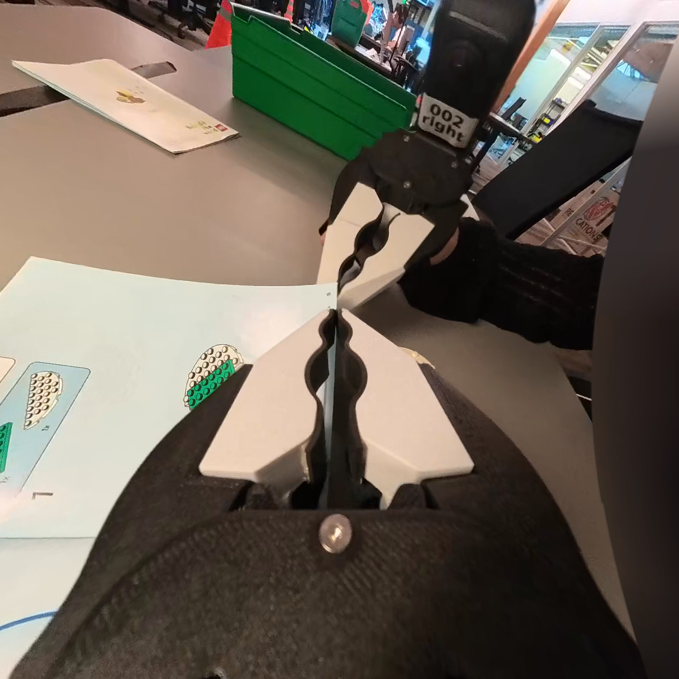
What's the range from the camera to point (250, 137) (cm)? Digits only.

39.5

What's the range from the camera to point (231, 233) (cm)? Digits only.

25.3

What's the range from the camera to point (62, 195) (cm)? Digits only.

20.6

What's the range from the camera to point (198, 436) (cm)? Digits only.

7.2

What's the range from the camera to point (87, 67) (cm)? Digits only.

33.2

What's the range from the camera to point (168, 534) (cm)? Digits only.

5.3

